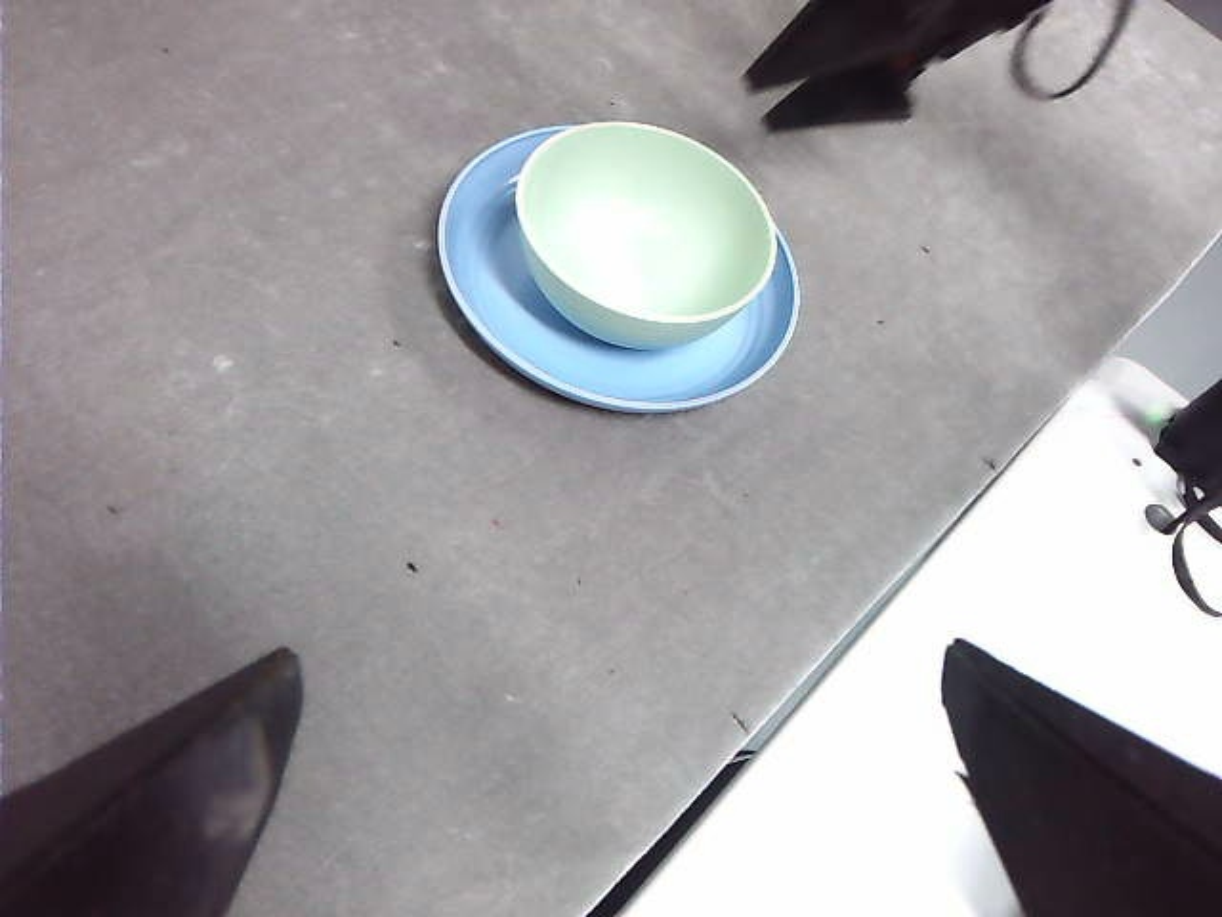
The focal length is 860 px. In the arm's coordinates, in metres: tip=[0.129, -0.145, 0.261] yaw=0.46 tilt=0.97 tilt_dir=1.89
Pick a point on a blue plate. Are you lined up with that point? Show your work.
Blue plate: at (707, 371)
Where the gripper would land if it went straight down: (504, 906)
Error right in the picture ≈ 0.088 m
Error up in the picture ≈ 0.254 m
Picture right, in the arm's axes = (cos(yaw), sin(yaw)) = (cos(0.46), sin(0.46)) = (0.896, 0.444)
Picture up, in the arm's axes = (-sin(yaw), cos(yaw)) = (-0.444, 0.896)
Move = error right × picture right + error up × picture up = 0.088 × (0.896, 0.444) + 0.254 × (-0.444, 0.896) = (-0.034, 0.267) m
Target = tip + move = (0.129, -0.145) + (-0.034, 0.267) = (0.095, 0.122) m
Length of the move = √((-0.034)² + 0.267²) = 0.269 m
Lined up (within 0.02 m)? 0.269 ≥ 0.02, so no
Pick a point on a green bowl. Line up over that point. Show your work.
Green bowl: at (652, 237)
Where the gripper would land if it went straight down: (504, 906)
Error right in the picture ≈ 0.058 m
Error up in the picture ≈ 0.343 m
Picture right, in the arm's axes = (cos(yaw), sin(yaw)) = (cos(0.46), sin(0.46)) = (0.896, 0.444)
Picture up, in the arm's axes = (-sin(yaw), cos(yaw)) = (-0.444, 0.896)
Move = error right × picture right + error up × picture up = 0.058 × (0.896, 0.444) + 0.343 × (-0.444, 0.896) = (-0.100, 0.333) m
Target = tip + move = (0.129, -0.145) + (-0.100, 0.333) = (0.029, 0.188) m
Length of the move = √((-0.100)² + 0.333²) = 0.348 m
Lined up before moving (within 0.02 m)? 0.348 ≥ 0.02, so no
